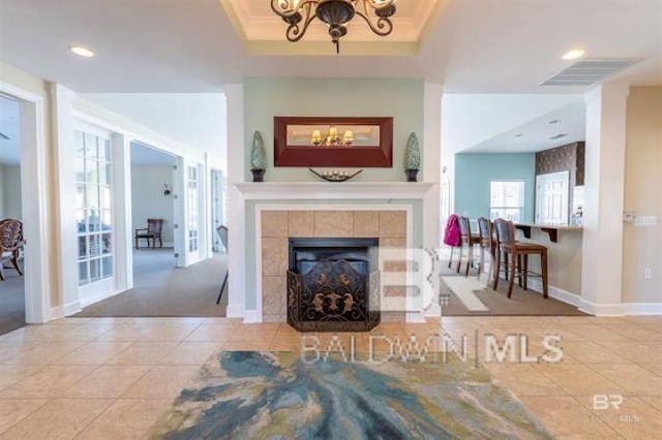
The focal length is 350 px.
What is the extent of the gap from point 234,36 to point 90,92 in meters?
2.32

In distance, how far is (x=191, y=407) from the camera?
2061 mm

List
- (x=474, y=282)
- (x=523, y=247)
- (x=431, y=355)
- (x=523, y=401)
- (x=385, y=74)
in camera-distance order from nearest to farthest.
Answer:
(x=523, y=401) → (x=431, y=355) → (x=385, y=74) → (x=523, y=247) → (x=474, y=282)

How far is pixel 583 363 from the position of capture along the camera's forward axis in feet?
8.63

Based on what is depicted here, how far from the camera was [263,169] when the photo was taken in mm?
3471

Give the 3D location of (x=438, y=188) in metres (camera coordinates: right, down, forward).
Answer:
(1.12, -0.33, 3.64)

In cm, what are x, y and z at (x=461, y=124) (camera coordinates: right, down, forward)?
(251, -184, 669)

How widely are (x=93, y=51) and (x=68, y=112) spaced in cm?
132

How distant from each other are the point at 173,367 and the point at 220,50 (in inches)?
100

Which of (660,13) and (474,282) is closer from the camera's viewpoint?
(660,13)

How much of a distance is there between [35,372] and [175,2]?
108 inches

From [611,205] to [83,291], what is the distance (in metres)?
6.12

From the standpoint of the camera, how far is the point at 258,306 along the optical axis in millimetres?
3559

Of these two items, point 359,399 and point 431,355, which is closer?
point 359,399

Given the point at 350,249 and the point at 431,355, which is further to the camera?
the point at 350,249

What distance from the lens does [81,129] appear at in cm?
430

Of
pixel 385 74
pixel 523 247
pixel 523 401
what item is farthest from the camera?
pixel 523 247

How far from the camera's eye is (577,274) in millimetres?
4105

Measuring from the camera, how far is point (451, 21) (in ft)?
8.07

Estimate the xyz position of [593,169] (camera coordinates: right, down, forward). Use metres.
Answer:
(2.85, -0.55, 3.79)

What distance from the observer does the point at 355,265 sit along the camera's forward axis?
349 centimetres

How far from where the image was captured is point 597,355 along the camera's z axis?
108 inches

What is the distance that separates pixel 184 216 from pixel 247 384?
5.42 m
